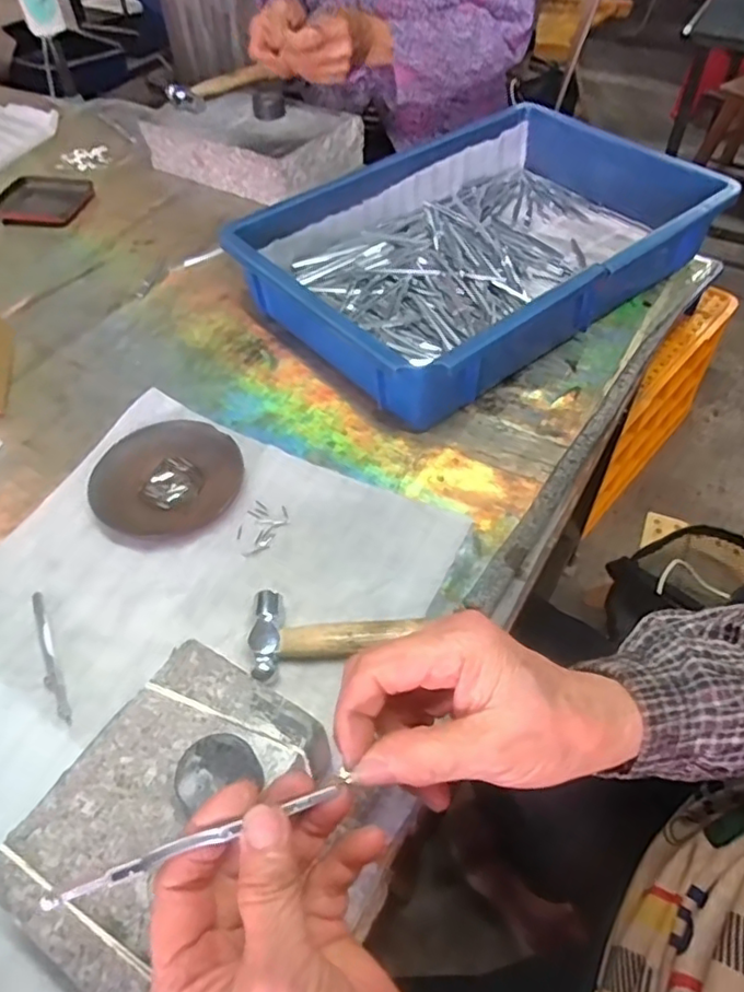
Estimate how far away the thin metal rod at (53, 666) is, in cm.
42.2
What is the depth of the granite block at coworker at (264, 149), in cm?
82.0
